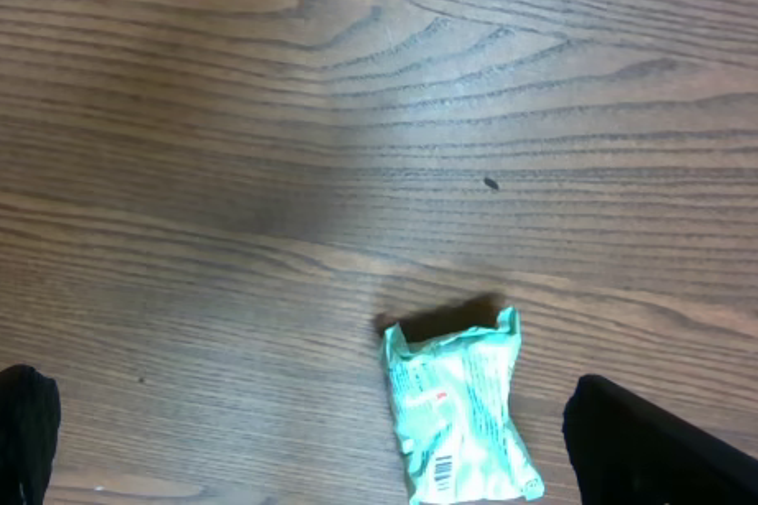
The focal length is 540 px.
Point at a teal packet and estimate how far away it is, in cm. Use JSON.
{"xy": [462, 448], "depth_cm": 28.1}
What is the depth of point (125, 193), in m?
0.276
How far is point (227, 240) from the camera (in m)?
0.282
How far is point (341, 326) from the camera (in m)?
0.293
